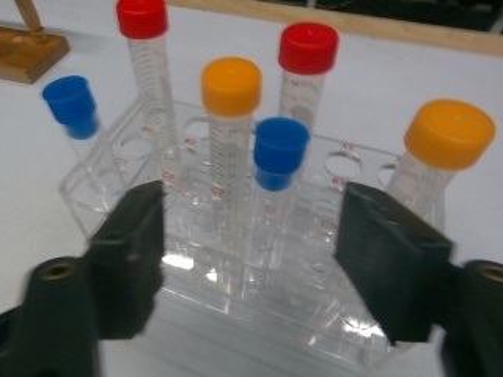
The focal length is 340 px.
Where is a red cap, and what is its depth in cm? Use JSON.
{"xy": [310, 40], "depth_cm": 11.7}
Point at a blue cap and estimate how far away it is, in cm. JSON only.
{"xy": [282, 134], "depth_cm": 10.0}
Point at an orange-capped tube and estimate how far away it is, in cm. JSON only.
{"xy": [450, 132], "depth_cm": 9.4}
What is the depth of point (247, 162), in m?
0.144
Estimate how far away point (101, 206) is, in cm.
14.8
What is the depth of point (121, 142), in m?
0.172
